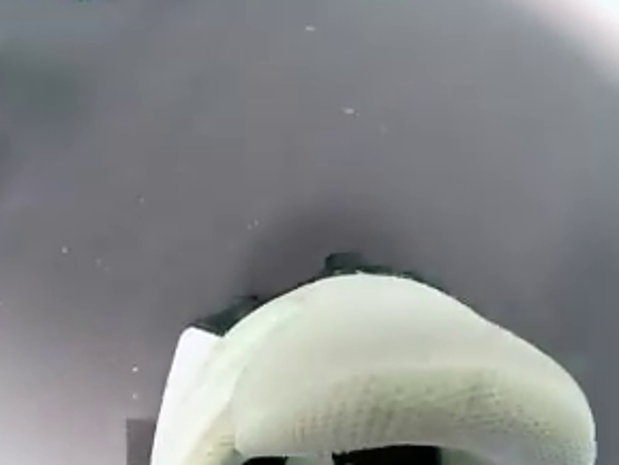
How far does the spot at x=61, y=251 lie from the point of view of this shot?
~147 mm
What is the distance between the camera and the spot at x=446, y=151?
~195 mm
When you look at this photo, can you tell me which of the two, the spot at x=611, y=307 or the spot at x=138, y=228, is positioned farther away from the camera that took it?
the spot at x=611, y=307
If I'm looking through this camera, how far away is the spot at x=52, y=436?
~126 mm
